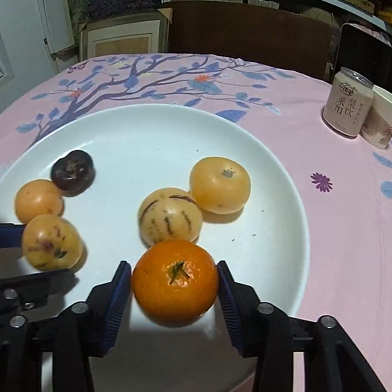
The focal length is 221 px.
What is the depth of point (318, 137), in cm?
22.9
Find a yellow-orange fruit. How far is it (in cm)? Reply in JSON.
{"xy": [52, 242], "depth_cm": 12.0}
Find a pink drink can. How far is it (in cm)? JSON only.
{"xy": [348, 102], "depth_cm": 19.4}
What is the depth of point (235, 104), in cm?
26.8
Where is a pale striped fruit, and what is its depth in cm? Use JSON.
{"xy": [170, 215], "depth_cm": 12.6}
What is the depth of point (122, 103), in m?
0.288
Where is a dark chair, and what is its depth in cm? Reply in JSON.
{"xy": [248, 29], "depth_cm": 76.8}
